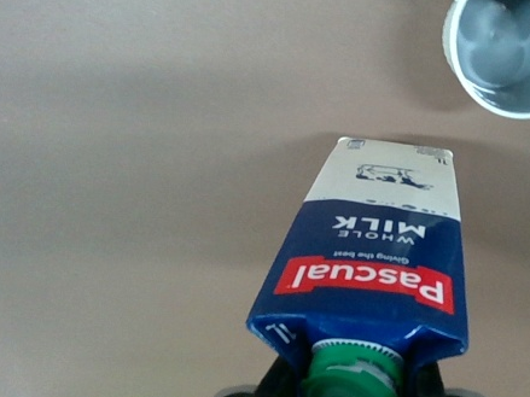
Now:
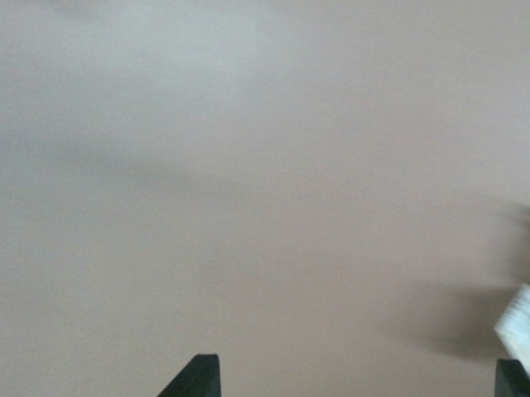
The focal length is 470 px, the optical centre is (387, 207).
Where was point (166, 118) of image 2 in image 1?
out of view
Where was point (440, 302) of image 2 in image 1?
[294, 159]
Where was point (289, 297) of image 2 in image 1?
[85, 203]
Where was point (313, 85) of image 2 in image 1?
out of view
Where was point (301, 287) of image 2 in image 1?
[94, 186]
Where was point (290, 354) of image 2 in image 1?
[123, 280]
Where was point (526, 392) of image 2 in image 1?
on the gripper
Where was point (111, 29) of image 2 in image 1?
out of view
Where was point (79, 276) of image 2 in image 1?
out of view
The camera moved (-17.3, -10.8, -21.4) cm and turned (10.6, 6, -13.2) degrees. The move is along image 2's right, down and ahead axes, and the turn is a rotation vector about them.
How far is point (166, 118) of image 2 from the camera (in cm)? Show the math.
In image 1: out of view, so can't triangulate
Depth ≈ 53.7 cm
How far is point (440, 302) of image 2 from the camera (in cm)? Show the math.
In image 1: (294, 159)
Lens distortion: small
Corrected for the turn = (294, 159) rotated by (-10.6, -6, 13.2) degrees = (246, 219)
Disparity in x = 246 − 440 = -194 px
Pixels from centre = 246 − 387 = -141 px
Depth = (focal length × move right − pixels from centre × move ahead) ÷ disparity = (470 × (-17.3) − (-141) × (-21.4)) ÷ (-194) = (-8131 − 3017.4) ÷ (-194) = -11148.4 ÷ (-194) = 57.5 cm
